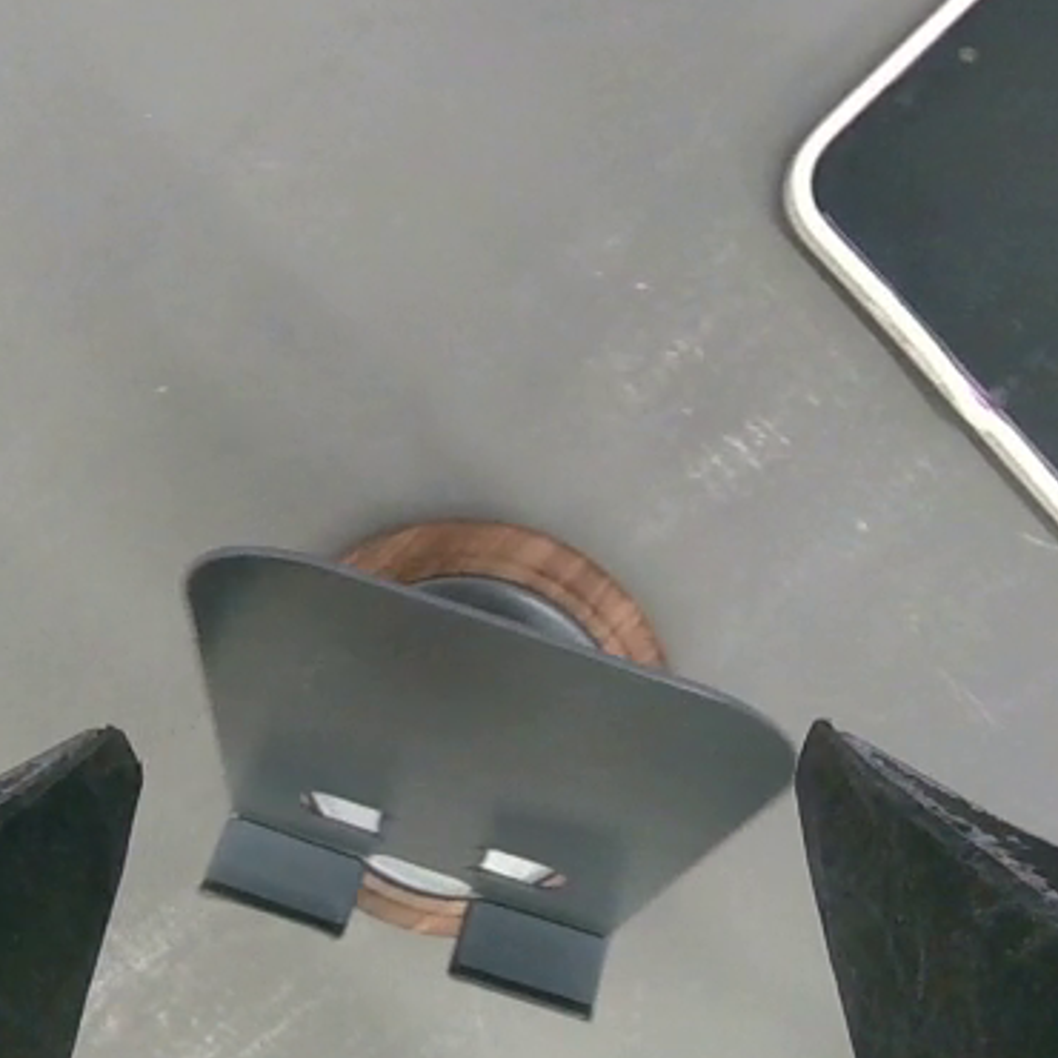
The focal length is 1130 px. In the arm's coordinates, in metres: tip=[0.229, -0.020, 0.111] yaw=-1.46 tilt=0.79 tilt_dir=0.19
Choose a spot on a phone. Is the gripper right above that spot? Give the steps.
Phone: at (1045, 198)
Where the gripper would land: (506, 652)
Offset right in the image ≈ 0.108 m
Offset up in the image ≈ 0.096 m
Image right, in the arm's axes = (cos(yaw), sin(yaw)) = (cos(-1.46), sin(-1.46)) = (0.111, -0.994)
Image up, in the arm's axes = (-sin(yaw), cos(yaw)) = (0.994, 0.111)
Move = offset right · image right + offset up · image up = 0.108 · (0.111, -0.994) + 0.096 · (0.994, 0.111) = (0.107, -0.097) m
Goal = tip + move = (0.229, -0.020) + (0.107, -0.097) = (0.336, -0.117) m
Length of the move = √(0.107² + (-0.097)²) = 0.144 m
Lined up (within 0.02 m)? 0.144 ≥ 0.02, so no
